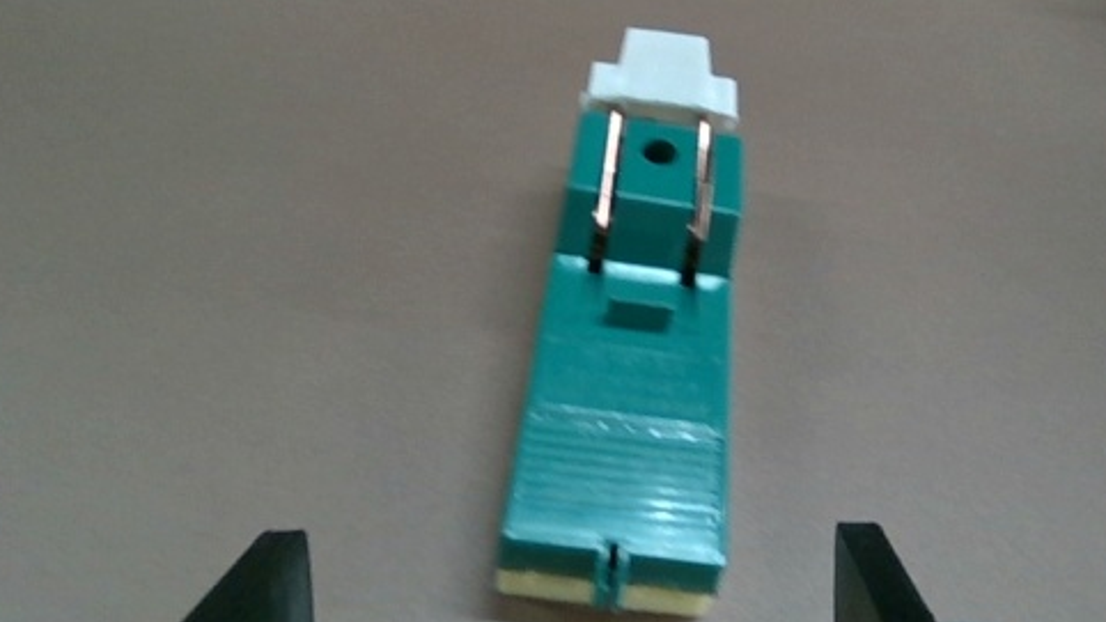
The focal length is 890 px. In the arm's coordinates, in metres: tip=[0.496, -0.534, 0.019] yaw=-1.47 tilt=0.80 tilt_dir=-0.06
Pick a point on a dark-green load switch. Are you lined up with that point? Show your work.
Dark-green load switch: pixel (618, 492)
Spot straight below the gripper: (577, 546)
Offset right in the image ≈ 0.007 m
Offset up in the image ≈ 0.009 m
Image right, in the arm's axes = (cos(yaw), sin(yaw)) = (cos(-1.47), sin(-1.47)) = (0.101, -0.995)
Image up, in the arm's axes = (-sin(yaw), cos(yaw)) = (0.995, 0.101)
Move = offset right × image right + offset up × image up = 0.007 × (0.101, -0.995) + 0.009 × (0.995, 0.101) = (0.010, -0.006) m
New position = tip + move = (0.496, -0.534) + (0.010, -0.006) = (0.506, -0.540) m
Distance to move = √(0.010² + (-0.006)²) = 0.012 m
Lined up (within 0.02 m)? 0.012 < 0.02, so yes
